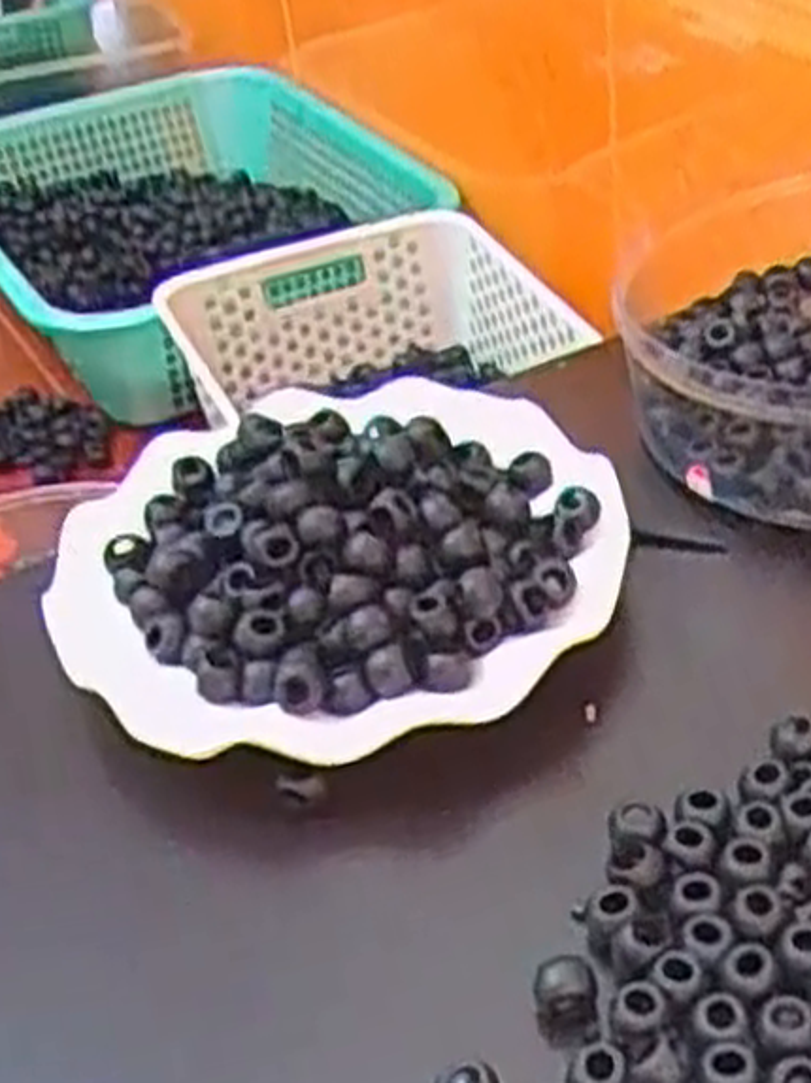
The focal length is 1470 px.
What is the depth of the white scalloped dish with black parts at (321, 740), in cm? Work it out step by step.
Opposite edges: (55, 652), (621, 486)
Real size ≈ 19.2 cm
Size in pixels = sqrt((621 - 55)^2 + (652 - 486)^2) = 590 px
Depth = focal length * real size / size in pixels = 1470 * 19.2 / 590 = 47.8 cm
